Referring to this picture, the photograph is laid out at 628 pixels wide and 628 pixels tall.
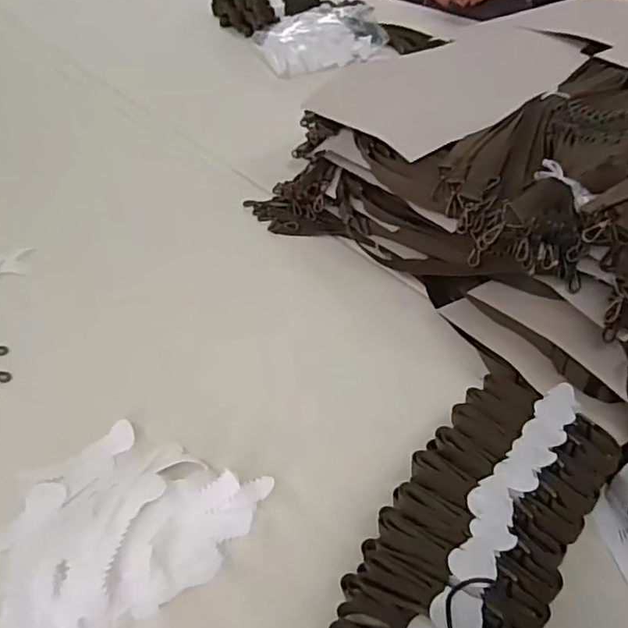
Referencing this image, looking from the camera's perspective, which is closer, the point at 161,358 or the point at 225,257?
the point at 161,358

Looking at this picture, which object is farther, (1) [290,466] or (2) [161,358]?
(2) [161,358]

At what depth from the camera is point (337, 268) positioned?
1185 millimetres

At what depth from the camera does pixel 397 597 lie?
24.17 inches

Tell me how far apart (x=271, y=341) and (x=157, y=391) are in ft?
0.676

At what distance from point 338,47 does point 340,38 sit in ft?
0.096

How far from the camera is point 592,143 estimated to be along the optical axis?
3.012ft

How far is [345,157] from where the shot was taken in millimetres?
1210

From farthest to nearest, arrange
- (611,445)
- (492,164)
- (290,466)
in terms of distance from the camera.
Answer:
(492,164) > (290,466) > (611,445)

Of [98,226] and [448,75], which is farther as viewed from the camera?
[98,226]

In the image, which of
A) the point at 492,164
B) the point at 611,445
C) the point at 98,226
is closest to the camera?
the point at 611,445

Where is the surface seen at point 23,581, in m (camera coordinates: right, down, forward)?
(-0.345, 0.321, 0.729)

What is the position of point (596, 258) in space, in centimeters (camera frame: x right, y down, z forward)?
(40.5, -7.9, 84.7)

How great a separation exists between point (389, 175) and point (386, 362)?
350mm

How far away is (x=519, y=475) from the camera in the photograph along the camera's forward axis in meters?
0.673

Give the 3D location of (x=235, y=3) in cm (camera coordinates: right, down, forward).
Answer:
(-28.3, -115.3, 238.4)

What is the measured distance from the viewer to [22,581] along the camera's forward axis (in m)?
0.729

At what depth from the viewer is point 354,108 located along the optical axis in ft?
4.045

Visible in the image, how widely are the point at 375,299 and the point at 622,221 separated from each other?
0.430 meters

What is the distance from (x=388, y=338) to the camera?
988mm

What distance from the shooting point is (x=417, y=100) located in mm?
1215

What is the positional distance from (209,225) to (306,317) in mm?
381

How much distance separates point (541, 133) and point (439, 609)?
76.2 centimetres
